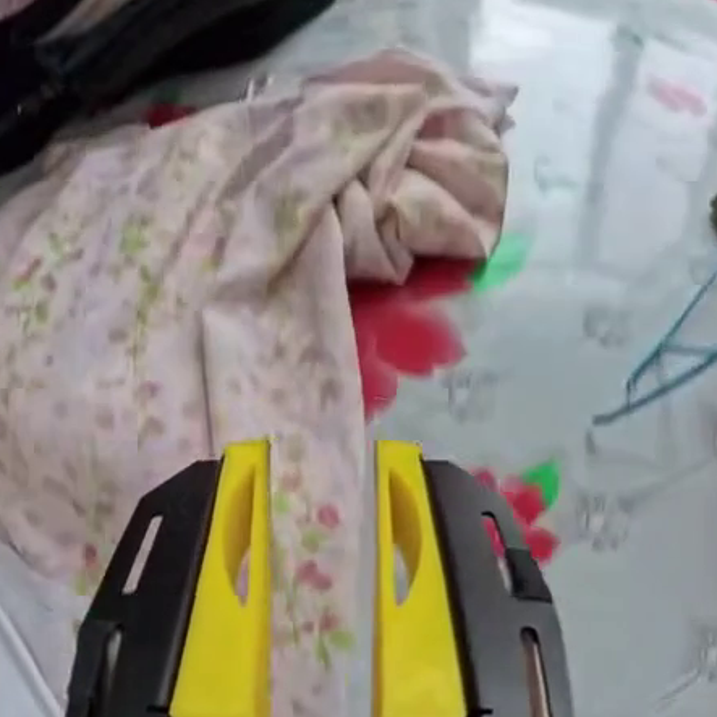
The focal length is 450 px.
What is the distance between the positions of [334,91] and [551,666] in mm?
417

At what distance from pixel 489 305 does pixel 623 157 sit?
0.24 meters

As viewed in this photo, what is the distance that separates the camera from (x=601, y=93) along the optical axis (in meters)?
0.44

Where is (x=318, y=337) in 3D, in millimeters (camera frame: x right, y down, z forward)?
(-25, -14, 290)

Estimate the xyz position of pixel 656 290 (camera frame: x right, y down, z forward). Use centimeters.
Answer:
(22.4, -6.0, 31.0)

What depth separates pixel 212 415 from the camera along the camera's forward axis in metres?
0.28

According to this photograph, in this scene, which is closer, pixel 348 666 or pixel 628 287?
pixel 348 666

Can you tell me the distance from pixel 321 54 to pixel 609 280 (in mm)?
453

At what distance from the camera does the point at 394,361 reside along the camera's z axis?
30.0 centimetres

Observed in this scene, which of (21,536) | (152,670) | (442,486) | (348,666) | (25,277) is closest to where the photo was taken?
(152,670)

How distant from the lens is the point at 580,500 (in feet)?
0.81

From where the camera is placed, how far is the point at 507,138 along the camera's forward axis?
1.326ft

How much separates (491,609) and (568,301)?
0.28m

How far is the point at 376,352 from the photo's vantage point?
305 mm

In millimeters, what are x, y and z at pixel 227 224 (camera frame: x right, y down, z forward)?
(-104, -113, 359)

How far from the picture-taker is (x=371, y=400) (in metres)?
0.29

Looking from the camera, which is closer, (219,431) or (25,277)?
(219,431)

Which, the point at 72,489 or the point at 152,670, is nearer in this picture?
the point at 152,670

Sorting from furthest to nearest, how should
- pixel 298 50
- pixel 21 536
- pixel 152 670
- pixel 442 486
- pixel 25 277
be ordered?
pixel 298 50 → pixel 25 277 → pixel 21 536 → pixel 442 486 → pixel 152 670

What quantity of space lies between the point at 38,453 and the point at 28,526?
58 millimetres

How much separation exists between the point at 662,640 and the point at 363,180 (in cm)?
36.1

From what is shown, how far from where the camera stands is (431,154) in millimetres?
345

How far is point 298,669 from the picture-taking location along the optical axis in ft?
0.69
